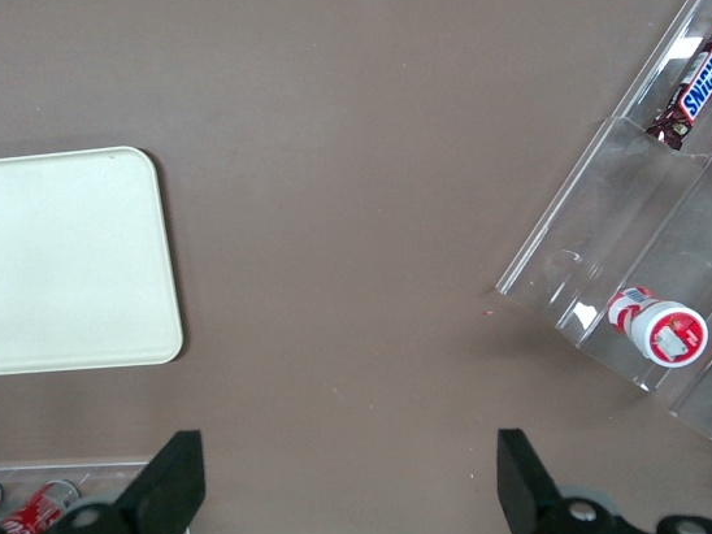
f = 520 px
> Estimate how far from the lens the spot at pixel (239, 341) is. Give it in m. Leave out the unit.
0.640
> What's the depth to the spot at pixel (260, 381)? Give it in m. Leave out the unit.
0.648
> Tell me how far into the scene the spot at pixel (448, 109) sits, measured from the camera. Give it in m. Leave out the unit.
0.559
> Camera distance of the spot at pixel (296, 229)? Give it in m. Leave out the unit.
0.605
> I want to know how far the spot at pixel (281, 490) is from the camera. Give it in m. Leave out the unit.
0.675
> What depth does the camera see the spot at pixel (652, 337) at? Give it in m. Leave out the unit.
0.385
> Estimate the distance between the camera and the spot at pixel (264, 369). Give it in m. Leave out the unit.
0.644
